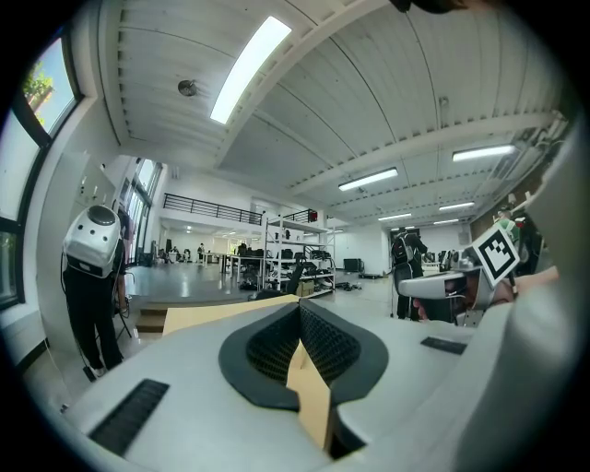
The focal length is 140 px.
Judging from the image, how far is point (363, 133) from point (351, 206) in meters?
3.07 meters
In three-dimensional space, how far apart are point (295, 241) and point (348, 111) in meters?
2.46 meters
i need the depth for point (348, 111)
(Unit: meters)
1.30 meters
What is the depth value of point (318, 118) in meters?
1.46 meters
